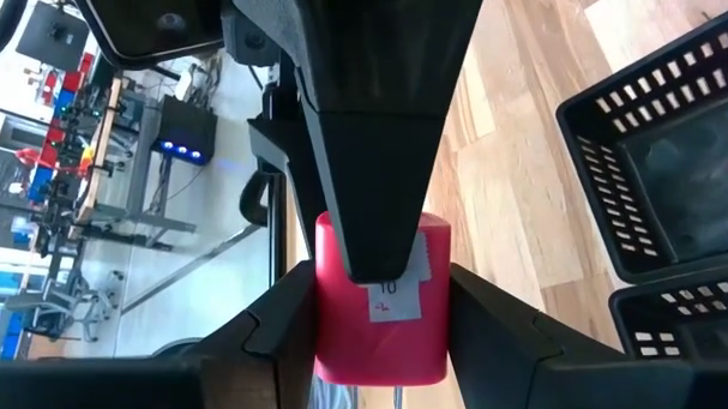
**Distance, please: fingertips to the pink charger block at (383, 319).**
Something like 1.8 centimeters.

